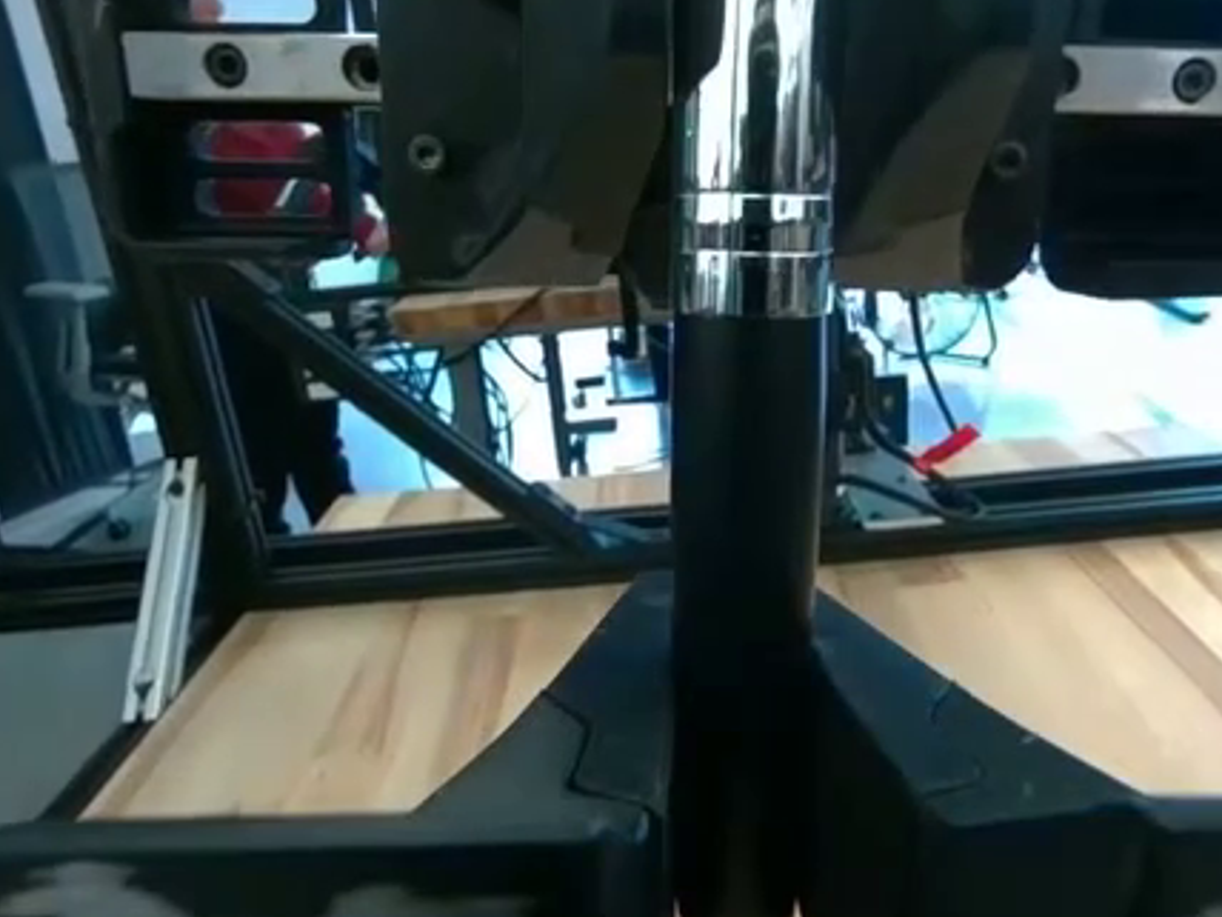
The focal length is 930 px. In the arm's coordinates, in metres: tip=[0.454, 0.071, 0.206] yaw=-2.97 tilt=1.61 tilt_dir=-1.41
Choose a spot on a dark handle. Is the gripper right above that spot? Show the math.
Dark handle: pixel (743, 612)
Going straight down, the gripper lands: below the picture
Error right in the picture ≈ -0.001 m
Error up in the picture ≈ -0.023 m, ignoring height (the point only appears above the landing spot because of the viewpoint)
Picture right, in the arm's axes = (cos(yaw), sin(yaw)) = (cos(-2.97), sin(-2.97)) = (-0.985, -0.171)
Picture up, in the arm's axes = (-sin(yaw), cos(yaw)) = (0.171, -0.985)
Move = error right × picture right + error up × picture up = -0.001 × (-0.985, -0.171) + (-0.023) × (0.171, -0.985) = (-0.003, 0.023) m
Target = tip + move = (0.454, 0.071) + (-0.003, 0.023) = (0.451, 0.094) m
Distance to move = √((-0.003)² + 0.023²) = 0.023 m
Lined up (within 0.02 m)? 0.023 ≥ 0.02, so no
